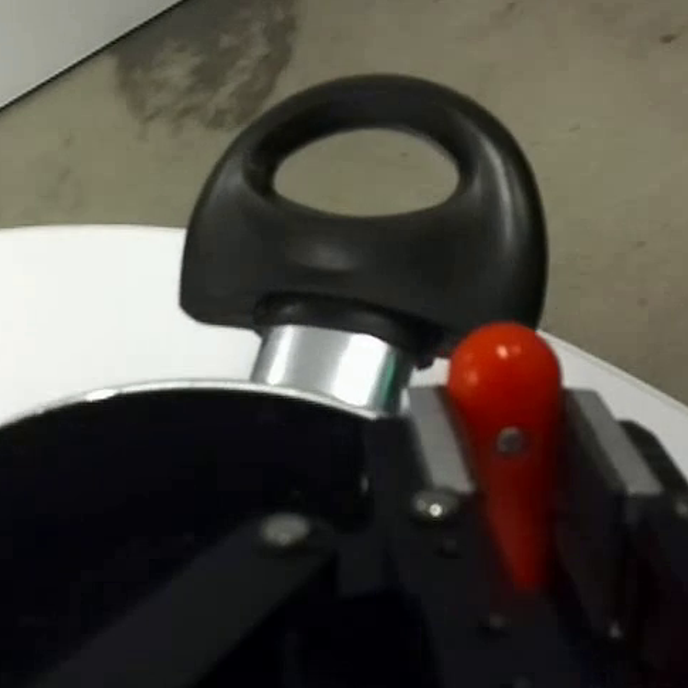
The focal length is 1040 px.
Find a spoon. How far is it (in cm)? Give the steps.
Position in the image: (505, 379)
Opposite edges: (485, 327), (553, 534)
Span in pixels = √((553 − 485)² + (534 − 327)²) = 218 px
Real span ≈ 3.5 cm
Depth = focal length × real span / span in pixels = 1040 × 3.5 / 218 = 16.7 cm
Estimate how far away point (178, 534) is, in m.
0.24
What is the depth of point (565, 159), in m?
1.16
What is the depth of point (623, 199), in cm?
111.1
